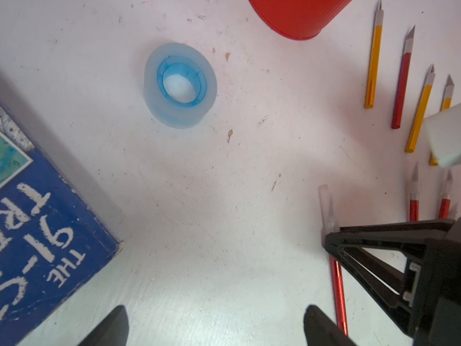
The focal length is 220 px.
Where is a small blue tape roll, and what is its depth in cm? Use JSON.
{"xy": [175, 58], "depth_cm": 15.3}
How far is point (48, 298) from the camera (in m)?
0.11
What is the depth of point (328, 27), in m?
0.23
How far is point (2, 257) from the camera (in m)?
0.11
